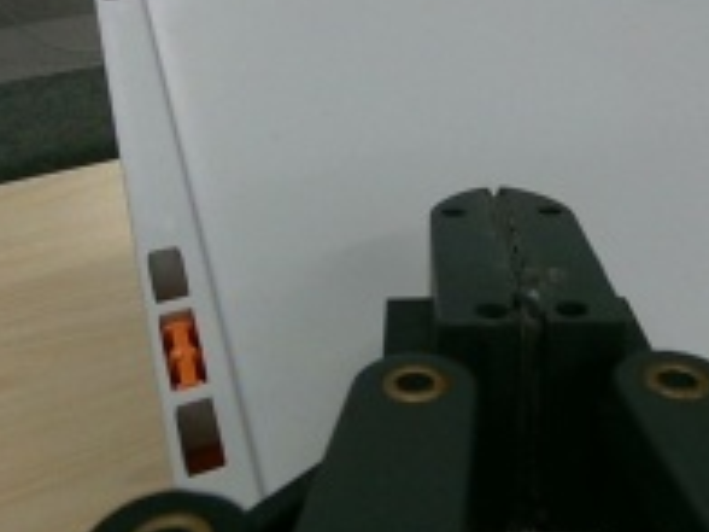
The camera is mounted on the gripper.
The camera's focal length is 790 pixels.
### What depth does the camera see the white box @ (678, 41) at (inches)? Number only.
6.2

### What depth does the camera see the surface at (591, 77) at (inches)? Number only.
5.8

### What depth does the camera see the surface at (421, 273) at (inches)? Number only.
4.0

